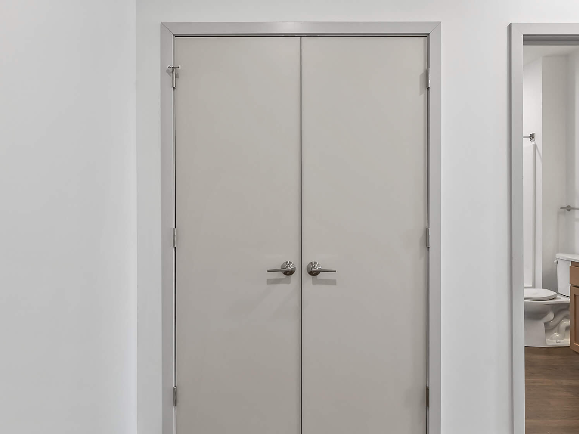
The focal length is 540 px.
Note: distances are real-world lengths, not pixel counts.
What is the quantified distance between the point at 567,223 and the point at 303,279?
11.0 ft

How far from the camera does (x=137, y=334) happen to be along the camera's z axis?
8.66 ft

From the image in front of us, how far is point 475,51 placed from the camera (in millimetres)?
2646

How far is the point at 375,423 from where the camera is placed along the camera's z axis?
8.73ft

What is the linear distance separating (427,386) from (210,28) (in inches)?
80.2

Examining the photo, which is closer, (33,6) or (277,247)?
(33,6)

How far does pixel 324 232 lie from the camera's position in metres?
2.66

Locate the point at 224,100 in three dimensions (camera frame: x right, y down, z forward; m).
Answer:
(-0.32, -0.57, 2.64)

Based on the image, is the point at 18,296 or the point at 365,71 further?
the point at 365,71

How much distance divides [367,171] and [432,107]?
0.44 meters

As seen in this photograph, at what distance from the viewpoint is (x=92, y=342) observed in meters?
2.04

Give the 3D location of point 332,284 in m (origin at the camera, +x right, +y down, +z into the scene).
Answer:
(0.21, 0.33, 2.67)

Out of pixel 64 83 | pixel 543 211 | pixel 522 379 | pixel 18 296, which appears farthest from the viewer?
pixel 543 211

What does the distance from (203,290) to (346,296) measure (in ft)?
2.31

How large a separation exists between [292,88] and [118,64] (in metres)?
0.82

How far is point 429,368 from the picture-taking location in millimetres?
2642

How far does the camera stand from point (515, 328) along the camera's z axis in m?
2.65

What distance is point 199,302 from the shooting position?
8.75 feet

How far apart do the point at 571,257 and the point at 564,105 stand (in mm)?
1479

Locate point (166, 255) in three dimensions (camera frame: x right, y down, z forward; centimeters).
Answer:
(-60, 19, 265)

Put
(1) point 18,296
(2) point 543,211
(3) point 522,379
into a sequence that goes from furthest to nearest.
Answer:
(2) point 543,211, (3) point 522,379, (1) point 18,296

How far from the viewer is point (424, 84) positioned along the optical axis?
265 cm

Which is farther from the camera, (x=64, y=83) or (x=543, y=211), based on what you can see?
(x=543, y=211)
